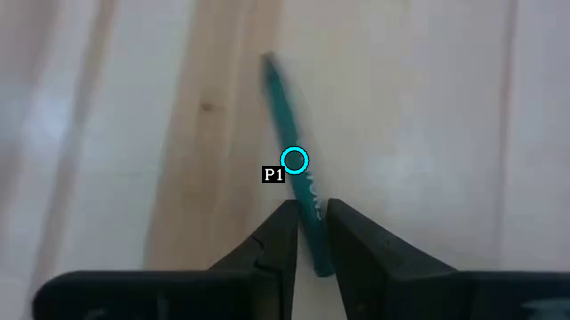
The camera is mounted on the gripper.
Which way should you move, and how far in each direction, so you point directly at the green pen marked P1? Left by 0.7 cm, up by 1.7 cm.
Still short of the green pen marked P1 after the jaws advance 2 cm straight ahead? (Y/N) N.
